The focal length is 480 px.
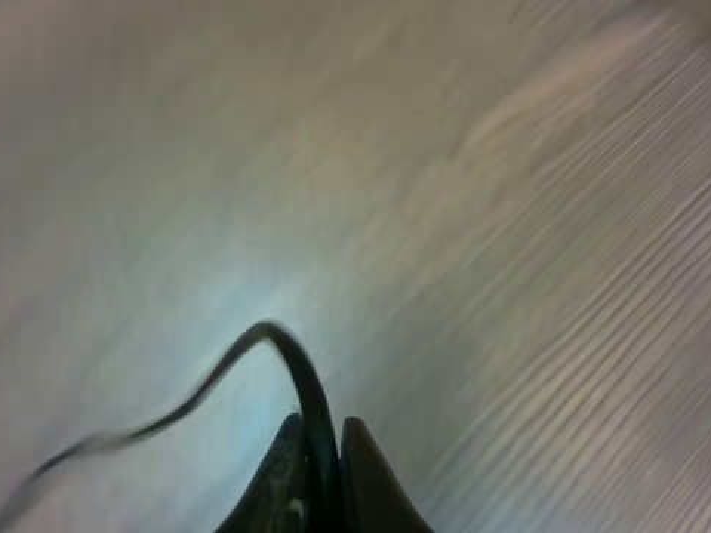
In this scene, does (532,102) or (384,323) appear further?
(532,102)

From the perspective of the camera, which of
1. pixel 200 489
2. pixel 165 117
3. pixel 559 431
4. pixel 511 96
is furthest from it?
pixel 511 96

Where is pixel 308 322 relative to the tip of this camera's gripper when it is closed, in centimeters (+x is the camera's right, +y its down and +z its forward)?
(-3.2, 0.8, 27.2)

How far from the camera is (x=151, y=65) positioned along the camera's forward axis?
413 mm

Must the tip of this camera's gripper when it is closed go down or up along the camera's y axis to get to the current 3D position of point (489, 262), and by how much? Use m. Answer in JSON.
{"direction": "up", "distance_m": 0.037}

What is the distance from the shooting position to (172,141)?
39.7 centimetres

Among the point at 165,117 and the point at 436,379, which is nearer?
the point at 436,379

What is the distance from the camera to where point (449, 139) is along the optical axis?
0.415 m

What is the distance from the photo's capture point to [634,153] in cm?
42.4

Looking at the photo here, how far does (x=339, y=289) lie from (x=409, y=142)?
0.141m

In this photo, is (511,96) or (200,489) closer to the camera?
(200,489)

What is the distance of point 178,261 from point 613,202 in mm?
362

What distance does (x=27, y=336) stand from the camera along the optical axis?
1.143 feet

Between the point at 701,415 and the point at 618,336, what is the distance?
81 millimetres

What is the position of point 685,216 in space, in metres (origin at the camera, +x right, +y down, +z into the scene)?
(0.277, -0.042, 0.412)

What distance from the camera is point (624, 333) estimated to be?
0.382 m

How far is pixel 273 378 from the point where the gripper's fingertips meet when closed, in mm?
270

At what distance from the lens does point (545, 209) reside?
404 millimetres

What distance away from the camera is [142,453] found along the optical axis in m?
0.334

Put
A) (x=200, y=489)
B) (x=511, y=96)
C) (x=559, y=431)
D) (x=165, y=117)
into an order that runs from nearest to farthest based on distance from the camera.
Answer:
(x=200, y=489) → (x=559, y=431) → (x=165, y=117) → (x=511, y=96)

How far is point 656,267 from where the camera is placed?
1.308ft

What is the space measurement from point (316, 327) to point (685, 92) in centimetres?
39.5

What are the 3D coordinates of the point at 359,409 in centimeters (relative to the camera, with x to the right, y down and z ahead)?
(0.2, 10.5, 35.3)

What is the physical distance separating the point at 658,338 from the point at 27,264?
0.496 metres

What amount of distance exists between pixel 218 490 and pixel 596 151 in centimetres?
40.8

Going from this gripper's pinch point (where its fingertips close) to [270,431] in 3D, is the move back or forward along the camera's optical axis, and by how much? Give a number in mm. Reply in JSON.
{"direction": "forward", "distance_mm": 250}

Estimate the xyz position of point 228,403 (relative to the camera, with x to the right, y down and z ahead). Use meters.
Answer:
(-0.093, 0.100, 0.347)
